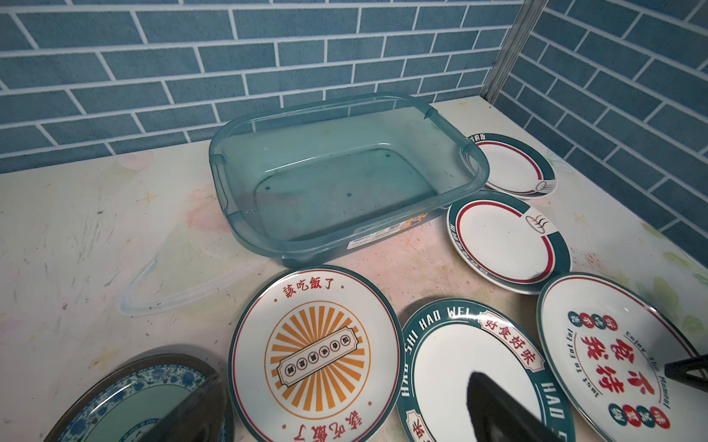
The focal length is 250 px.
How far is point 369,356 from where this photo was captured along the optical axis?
0.27 m

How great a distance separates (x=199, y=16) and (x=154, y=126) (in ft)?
0.62

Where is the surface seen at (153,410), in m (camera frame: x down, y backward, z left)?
(0.155, -0.235, 0.183)

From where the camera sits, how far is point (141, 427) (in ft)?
0.74

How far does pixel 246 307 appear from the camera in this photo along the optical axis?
284 mm

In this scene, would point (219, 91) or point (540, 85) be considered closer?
point (219, 91)

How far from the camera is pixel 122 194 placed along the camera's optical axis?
0.38m

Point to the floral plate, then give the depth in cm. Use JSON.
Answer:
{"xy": [114, 397], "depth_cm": 23.3}

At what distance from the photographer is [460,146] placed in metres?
0.38

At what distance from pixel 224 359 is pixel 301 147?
1.089 ft

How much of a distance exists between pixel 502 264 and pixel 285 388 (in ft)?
1.09

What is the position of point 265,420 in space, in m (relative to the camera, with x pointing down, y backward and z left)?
(0.161, -0.232, 0.076)

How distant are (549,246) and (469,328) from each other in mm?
203

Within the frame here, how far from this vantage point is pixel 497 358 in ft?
0.94

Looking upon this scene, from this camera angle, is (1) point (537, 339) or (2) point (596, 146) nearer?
(1) point (537, 339)

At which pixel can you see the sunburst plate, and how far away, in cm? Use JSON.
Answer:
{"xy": [318, 352], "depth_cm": 27.4}

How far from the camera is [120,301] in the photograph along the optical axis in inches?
11.38

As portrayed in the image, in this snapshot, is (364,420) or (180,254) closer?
(364,420)

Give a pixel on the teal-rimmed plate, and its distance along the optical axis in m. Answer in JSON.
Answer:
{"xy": [440, 355], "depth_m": 0.285}

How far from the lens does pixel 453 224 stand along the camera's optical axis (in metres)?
0.38
